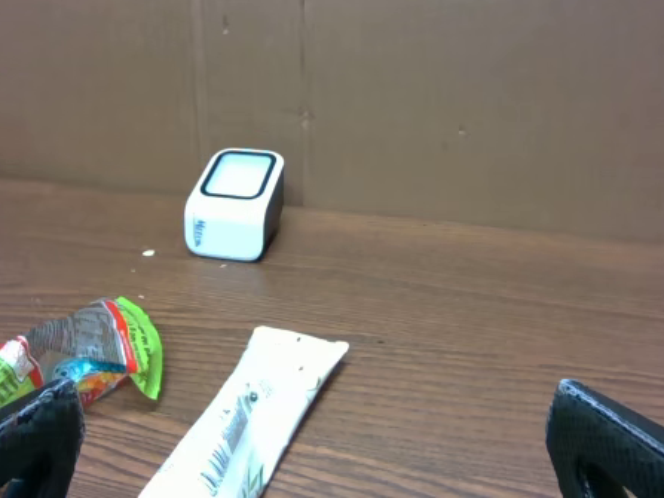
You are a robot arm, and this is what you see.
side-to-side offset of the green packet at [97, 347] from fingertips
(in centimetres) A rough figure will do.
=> 15 cm left
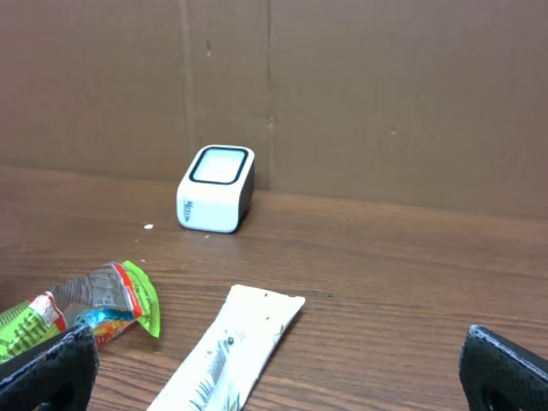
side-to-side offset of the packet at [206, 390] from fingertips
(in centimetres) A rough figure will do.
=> 5 cm left
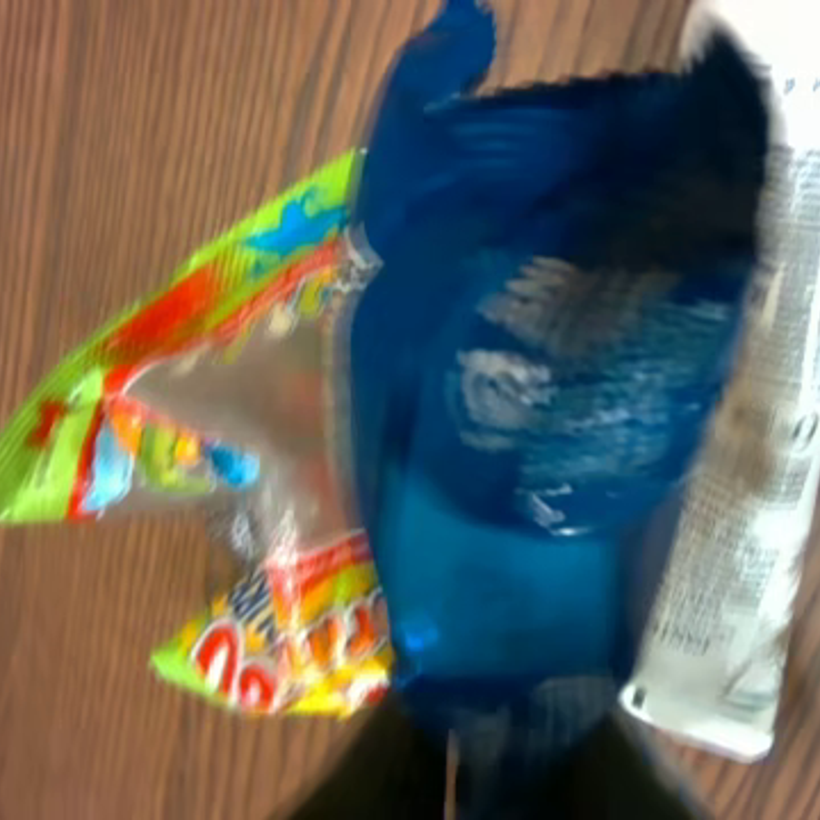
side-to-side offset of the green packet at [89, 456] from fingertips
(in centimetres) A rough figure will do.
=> 11 cm left
